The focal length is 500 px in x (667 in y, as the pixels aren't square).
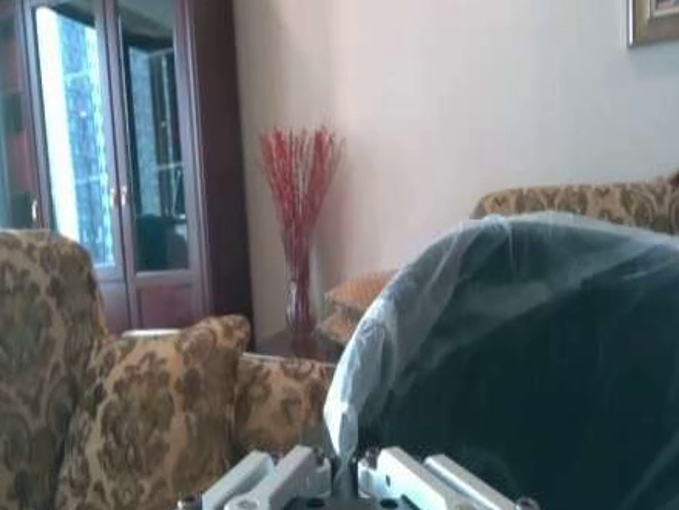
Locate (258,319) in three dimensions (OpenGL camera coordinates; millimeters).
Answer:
(-444, -257, -2684)

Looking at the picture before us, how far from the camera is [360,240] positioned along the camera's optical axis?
8.331ft

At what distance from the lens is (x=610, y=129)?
220.6 centimetres

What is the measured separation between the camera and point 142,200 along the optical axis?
8.073 feet

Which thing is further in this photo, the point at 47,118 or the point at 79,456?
the point at 47,118

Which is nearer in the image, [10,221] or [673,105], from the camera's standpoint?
[673,105]

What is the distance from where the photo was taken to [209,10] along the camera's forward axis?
2.44m

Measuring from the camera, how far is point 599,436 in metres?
0.25

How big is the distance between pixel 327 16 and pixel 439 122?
694mm

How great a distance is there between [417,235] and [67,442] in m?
1.64

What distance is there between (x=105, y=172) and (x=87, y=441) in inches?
66.44

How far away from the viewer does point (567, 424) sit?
25.3 cm

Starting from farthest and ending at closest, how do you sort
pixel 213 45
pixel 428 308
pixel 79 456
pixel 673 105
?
1. pixel 213 45
2. pixel 673 105
3. pixel 79 456
4. pixel 428 308

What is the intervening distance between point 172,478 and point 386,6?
199.6 centimetres

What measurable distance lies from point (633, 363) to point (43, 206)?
296.3 centimetres

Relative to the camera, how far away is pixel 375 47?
2.48m

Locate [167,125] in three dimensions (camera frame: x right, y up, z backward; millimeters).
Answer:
(-839, 470, -2397)

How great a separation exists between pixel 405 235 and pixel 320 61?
793 millimetres

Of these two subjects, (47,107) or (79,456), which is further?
(47,107)

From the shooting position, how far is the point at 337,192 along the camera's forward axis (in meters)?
2.57

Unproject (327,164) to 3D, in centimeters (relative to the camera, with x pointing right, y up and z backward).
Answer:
(-6.5, 34.3, -253.4)

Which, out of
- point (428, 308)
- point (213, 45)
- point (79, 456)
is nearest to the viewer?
point (428, 308)

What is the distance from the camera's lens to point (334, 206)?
2.58 meters
